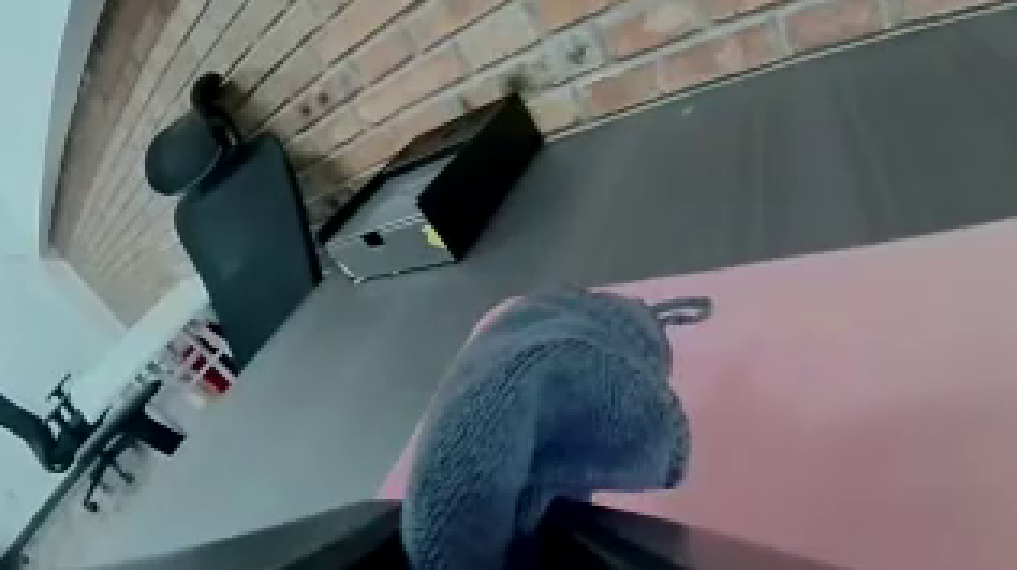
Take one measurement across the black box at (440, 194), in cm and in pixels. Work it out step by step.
Real size ≈ 30.7 cm
Edges: (351, 276), (529, 114)
Apparent size = sqrt((529 - 351)^2 + (276 - 114)^2) = 241 px
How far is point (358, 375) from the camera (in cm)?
42.8
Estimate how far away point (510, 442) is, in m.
0.092
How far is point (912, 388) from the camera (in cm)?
16.1
